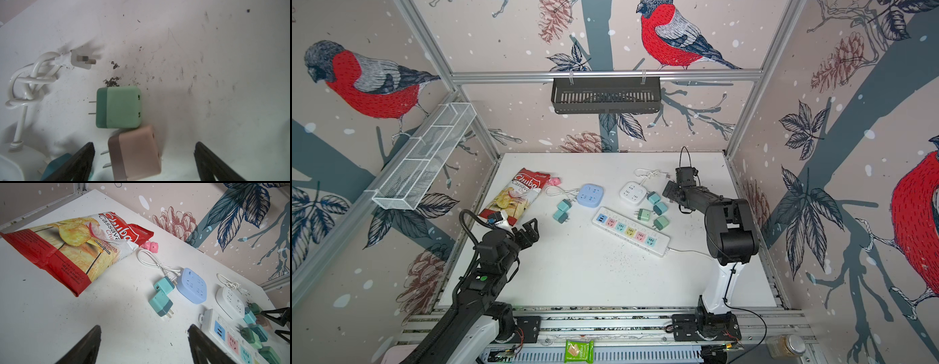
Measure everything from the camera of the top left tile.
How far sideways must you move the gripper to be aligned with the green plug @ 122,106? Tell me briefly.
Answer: It comes to 0.8 inches to the left.
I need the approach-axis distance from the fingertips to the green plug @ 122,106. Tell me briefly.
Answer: The green plug @ 122,106: 0.9 inches.
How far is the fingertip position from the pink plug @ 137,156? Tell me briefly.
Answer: That's about 0.4 inches.
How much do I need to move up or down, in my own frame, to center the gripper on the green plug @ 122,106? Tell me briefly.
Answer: Looks like 1.0 inches up.
